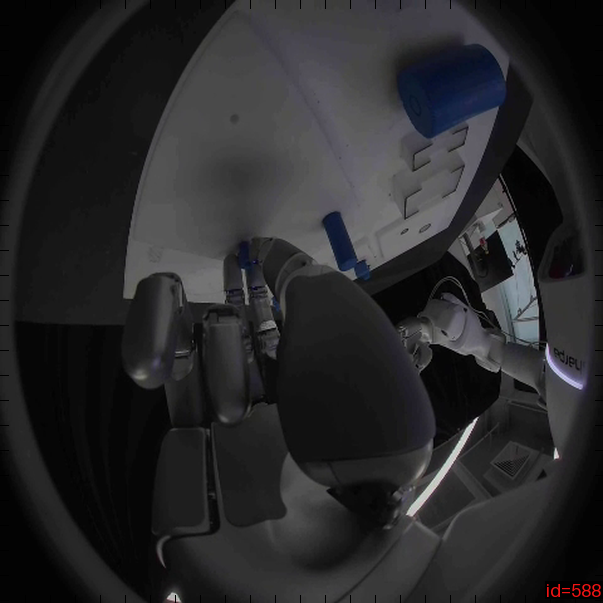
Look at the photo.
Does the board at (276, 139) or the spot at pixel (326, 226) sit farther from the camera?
the spot at pixel (326, 226)
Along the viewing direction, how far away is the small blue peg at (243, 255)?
5 inches
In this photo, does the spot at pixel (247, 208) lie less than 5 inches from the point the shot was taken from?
yep
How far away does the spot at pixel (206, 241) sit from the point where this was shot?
4 inches
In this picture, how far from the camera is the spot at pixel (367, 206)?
6 inches
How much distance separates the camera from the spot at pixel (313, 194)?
4 inches
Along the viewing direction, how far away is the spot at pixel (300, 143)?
3 inches
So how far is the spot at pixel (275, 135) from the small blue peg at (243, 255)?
3 inches
